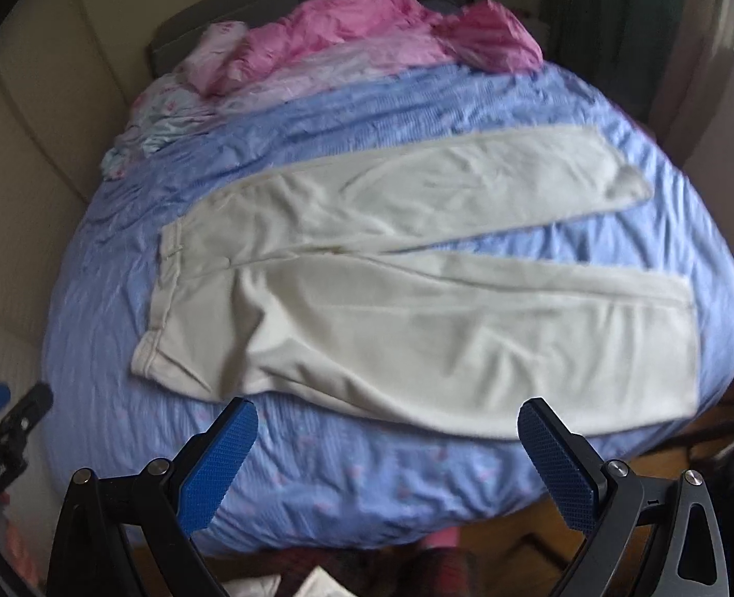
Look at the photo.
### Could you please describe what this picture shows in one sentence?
A pair of cream-coloured pants is laid out flat on a bed with a blue sheet, with pink bedding bunched up at the far end and an open gripper in the foreground.

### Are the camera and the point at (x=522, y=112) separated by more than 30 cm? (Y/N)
Y

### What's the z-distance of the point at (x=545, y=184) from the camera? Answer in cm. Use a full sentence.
The distance from the camera to the point at (x=545, y=184) is 47 cm.

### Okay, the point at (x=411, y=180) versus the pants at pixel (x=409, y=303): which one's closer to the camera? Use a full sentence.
Between the pants at pixel (x=409, y=303) and the point at (x=411, y=180), the nearer to the camera turns out to be the pants at pixel (x=409, y=303).

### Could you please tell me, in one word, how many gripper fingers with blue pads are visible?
Two

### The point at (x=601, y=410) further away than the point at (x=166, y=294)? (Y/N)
N

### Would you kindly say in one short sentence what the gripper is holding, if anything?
The gripper is not holding anything.

